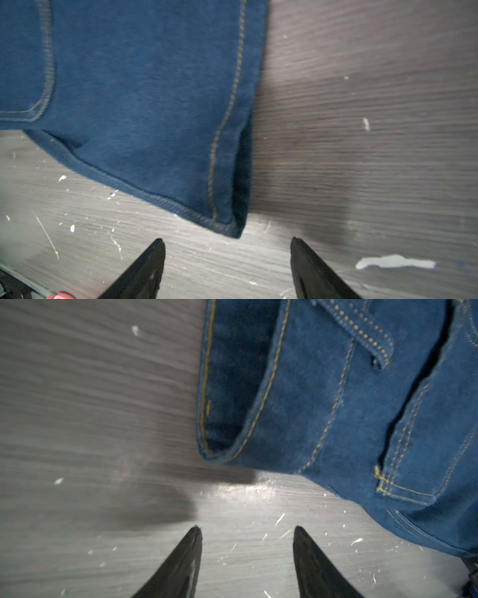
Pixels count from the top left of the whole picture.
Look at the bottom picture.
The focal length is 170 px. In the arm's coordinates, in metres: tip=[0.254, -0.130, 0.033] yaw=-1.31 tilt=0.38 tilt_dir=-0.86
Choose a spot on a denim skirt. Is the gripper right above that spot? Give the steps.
Denim skirt: at (349, 415)
Spot straight below the gripper: (233, 514)
Offset right in the image: about 0.069 m
Offset up in the image: about 0.061 m
Image right, in the arm's axes = (cos(yaw), sin(yaw)) = (cos(-1.31), sin(-1.31)) = (0.258, -0.966)
Image up, in the arm's axes = (-sin(yaw), cos(yaw)) = (0.966, 0.258)
Move = offset right * image right + offset up * image up = 0.069 * (0.258, -0.966) + 0.061 * (0.966, 0.258) = (0.077, -0.051) m
Target = tip + move = (0.254, -0.130) + (0.077, -0.051) = (0.331, -0.181) m
Length of the move = sqrt(0.077^2 + (-0.051)^2) = 0.092 m
Lined up (within 0.02 m)? 0.092 >= 0.02, so no
